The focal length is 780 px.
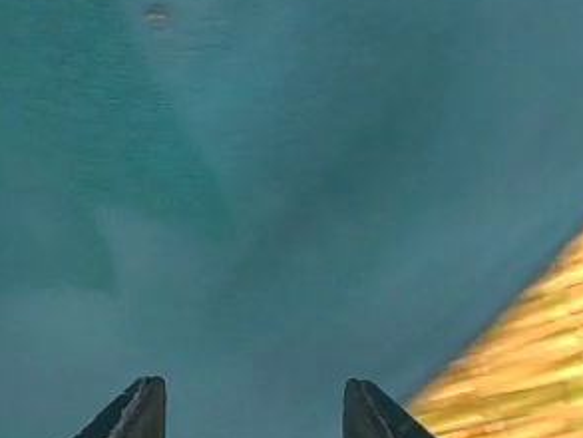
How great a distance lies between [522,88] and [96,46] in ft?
0.278

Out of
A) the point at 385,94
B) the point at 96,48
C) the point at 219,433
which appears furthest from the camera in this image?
the point at 219,433

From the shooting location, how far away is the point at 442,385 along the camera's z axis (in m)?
0.201

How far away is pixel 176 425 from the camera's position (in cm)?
16.0

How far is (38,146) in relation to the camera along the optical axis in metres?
0.122

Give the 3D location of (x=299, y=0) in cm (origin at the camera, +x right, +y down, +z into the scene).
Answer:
(0.1, -3.4, 12.8)

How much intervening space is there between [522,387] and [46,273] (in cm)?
11.9

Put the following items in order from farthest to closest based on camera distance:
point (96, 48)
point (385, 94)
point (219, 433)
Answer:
point (219, 433)
point (385, 94)
point (96, 48)

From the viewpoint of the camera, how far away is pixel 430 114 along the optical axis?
0.151 meters

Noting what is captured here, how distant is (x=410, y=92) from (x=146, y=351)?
6.9cm

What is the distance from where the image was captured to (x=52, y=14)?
0.113 m

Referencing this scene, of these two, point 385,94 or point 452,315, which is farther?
point 452,315

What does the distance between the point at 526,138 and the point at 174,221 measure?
0.253 ft

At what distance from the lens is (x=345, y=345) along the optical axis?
0.173m

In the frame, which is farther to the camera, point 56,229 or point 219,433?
point 219,433

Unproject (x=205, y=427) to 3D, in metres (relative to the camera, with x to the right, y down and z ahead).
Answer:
(-0.018, 0.045, 0.164)

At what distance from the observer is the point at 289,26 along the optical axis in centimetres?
12.9

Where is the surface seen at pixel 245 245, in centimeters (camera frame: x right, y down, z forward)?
(-0.9, 0.5, 14.6)

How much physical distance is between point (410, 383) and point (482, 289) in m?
0.029

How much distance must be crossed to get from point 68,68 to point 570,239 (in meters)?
0.128

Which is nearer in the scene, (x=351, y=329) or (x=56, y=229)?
(x=56, y=229)

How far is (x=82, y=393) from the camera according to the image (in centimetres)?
14.5

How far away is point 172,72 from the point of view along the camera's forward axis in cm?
12.4
